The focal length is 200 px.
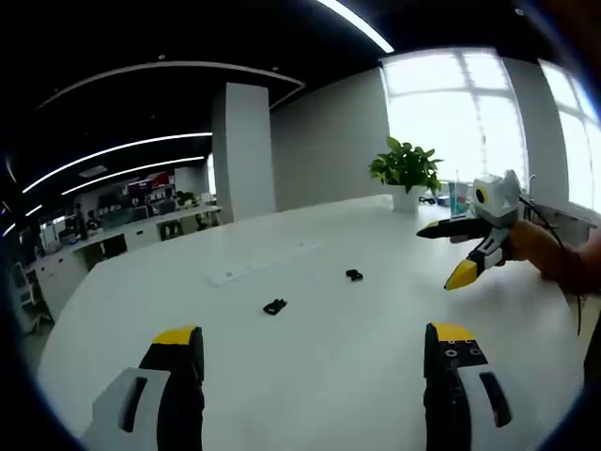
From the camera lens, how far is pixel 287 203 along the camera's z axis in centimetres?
352.7

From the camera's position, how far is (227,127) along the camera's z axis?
7.029 feet

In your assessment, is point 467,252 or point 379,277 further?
point 467,252

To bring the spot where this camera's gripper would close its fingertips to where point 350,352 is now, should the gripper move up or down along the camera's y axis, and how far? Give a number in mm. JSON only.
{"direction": "down", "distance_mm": 64}

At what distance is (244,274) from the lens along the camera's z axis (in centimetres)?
35.4

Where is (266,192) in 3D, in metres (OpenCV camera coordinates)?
(-0.599, -0.613, 2.647)

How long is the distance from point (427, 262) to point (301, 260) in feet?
0.848

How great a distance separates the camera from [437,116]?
1.642 metres

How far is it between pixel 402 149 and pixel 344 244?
666mm

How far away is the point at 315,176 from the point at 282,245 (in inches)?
103.70

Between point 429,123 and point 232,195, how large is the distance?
8.489 ft

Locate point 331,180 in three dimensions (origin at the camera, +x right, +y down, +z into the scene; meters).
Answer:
(0.320, -0.806, 2.787)

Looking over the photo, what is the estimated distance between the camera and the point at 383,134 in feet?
6.886

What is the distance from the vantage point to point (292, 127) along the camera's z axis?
3.033m

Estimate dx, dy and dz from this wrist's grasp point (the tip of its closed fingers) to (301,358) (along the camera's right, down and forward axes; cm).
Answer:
(-0.5, 6.8, 4.3)

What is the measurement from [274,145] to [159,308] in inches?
145.99

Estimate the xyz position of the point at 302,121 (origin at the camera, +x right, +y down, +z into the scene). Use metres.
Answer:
(-0.114, -1.876, 2.861)

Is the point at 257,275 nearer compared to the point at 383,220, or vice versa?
the point at 257,275

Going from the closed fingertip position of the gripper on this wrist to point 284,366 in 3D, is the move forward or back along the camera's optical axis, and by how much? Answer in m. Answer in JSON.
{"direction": "forward", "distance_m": 0.033}

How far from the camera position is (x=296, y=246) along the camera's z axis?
1.629 feet

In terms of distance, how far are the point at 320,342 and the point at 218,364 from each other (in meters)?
0.110

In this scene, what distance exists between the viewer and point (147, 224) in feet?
5.374

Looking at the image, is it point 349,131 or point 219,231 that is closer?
point 219,231

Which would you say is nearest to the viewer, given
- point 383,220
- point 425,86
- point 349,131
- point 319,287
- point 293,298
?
point 293,298

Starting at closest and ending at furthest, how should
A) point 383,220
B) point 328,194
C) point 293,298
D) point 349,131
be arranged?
point 293,298, point 383,220, point 349,131, point 328,194

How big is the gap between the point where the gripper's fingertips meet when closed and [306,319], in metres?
0.114

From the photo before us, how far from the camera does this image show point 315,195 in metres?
3.049
